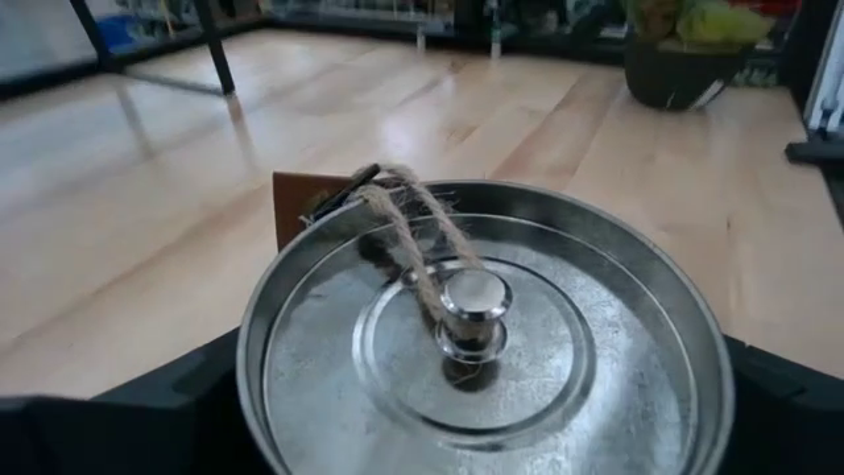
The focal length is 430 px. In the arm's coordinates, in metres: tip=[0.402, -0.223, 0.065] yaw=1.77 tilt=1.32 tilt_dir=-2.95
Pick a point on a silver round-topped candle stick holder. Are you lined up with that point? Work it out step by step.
Silver round-topped candle stick holder: at (482, 331)
Where the gripper would land, going straight down: (464, 316)
Offset right in the image: about 0.000 m
Offset up in the image: about -0.019 m
Image right, in the arm's axes = (cos(yaw), sin(yaw)) = (cos(1.77), sin(1.77)) = (-0.198, 0.980)
Image up, in the arm's axes = (-sin(yaw), cos(yaw)) = (-0.980, -0.198)
Move = offset right * image right + offset up * image up = 0.000 * (-0.198, 0.980) + (-0.019) * (-0.980, -0.198) = (0.019, 0.004) m
Target = tip + move = (0.402, -0.223) + (0.019, 0.004) = (0.421, -0.219) m
Length of the move = sqrt(0.019^2 + 0.004^2) = 0.019 m
Lined up (within 0.02 m)? 0.019 < 0.02, so yes
